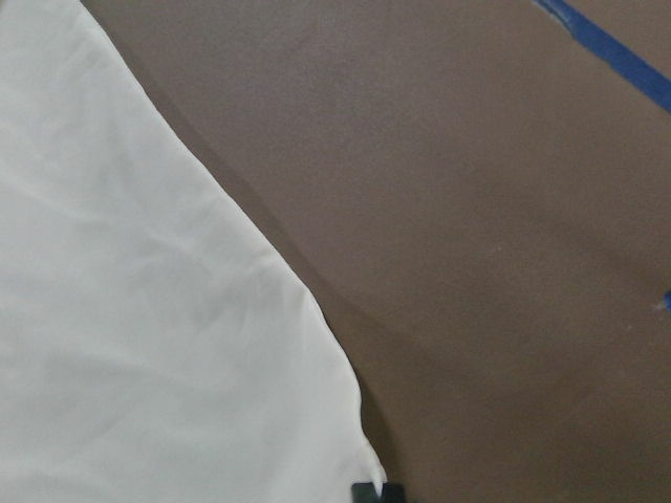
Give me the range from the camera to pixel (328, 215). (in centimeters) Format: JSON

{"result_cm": 21.9}

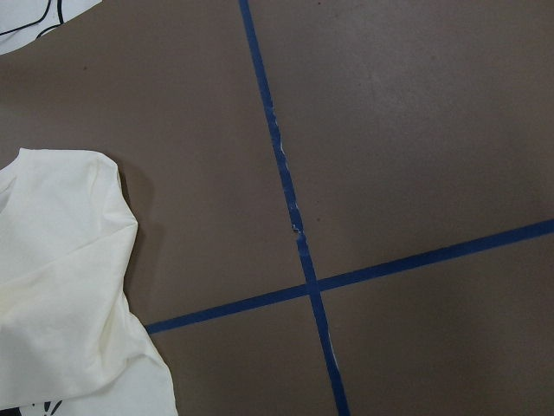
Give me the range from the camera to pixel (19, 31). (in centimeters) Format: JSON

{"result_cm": 70.7}

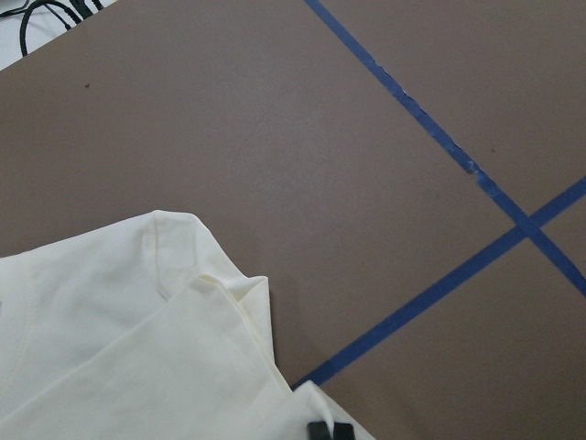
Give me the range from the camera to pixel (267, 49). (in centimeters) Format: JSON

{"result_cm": 37.9}

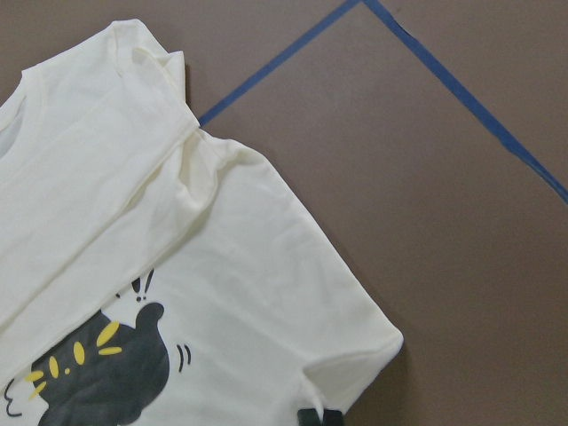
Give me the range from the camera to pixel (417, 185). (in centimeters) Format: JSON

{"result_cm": 32.3}

